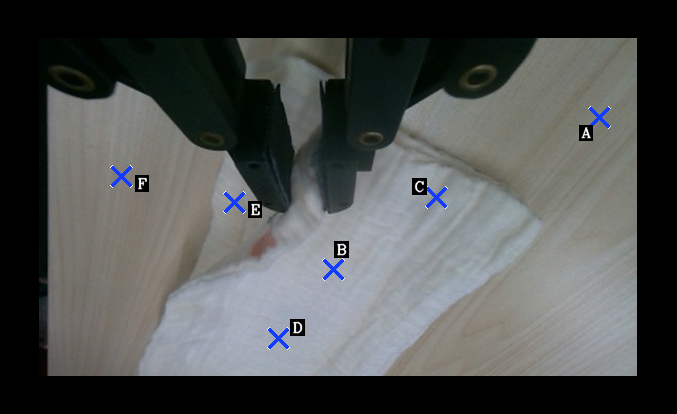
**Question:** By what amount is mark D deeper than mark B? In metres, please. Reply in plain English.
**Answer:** The offset in depth of mark D relative to mark B is 0.029 m.

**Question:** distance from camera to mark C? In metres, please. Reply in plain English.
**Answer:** The distance between the lens and mark C is 0.133 m.

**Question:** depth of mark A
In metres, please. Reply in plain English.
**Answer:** Looking through the camera, mark A is about 0.120 m away.

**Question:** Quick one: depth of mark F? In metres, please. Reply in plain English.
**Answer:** The estimated depth of mark F from the camera is 0.149 m.

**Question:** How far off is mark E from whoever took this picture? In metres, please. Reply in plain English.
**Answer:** Mark E appears at a camera distance of 0.150 m.

